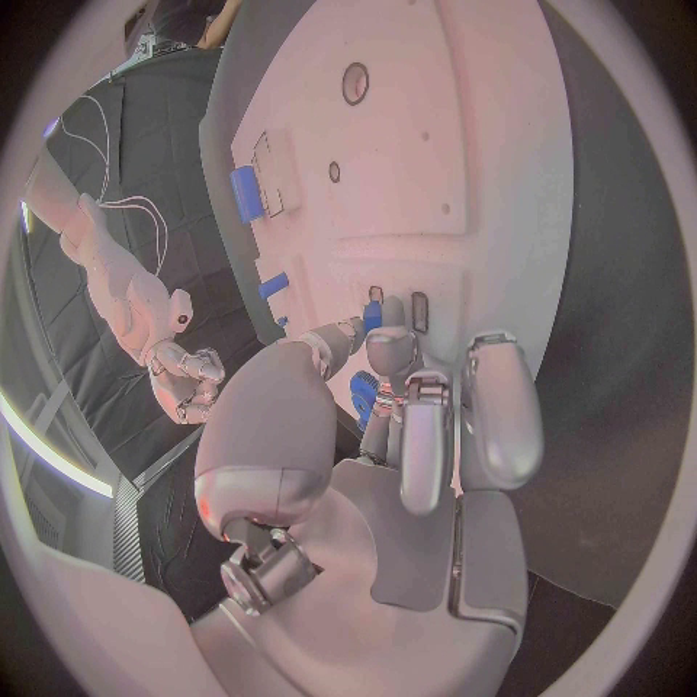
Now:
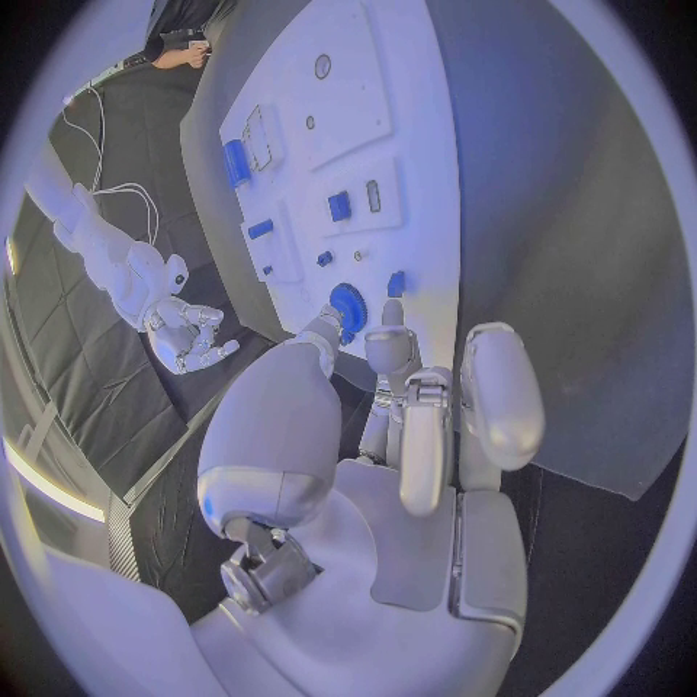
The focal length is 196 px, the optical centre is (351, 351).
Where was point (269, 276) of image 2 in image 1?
[284, 326]
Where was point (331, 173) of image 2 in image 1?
[363, 252]
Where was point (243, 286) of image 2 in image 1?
[260, 312]
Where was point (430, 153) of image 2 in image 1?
[518, 286]
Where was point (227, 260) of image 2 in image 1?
[244, 280]
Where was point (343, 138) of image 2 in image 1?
[384, 213]
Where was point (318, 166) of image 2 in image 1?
[345, 238]
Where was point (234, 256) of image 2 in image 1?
[251, 281]
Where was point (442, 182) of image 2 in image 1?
[522, 332]
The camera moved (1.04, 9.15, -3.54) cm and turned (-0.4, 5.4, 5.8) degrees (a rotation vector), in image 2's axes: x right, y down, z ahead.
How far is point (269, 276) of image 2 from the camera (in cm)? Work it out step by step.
Match in image 1: (284, 326)
Lens distortion: too large to triangulate
Estimated depth: about 34.8 cm
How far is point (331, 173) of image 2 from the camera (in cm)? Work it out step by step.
Match in image 1: (363, 252)
Lens distortion: too large to triangulate
Estimated depth: about 17.7 cm
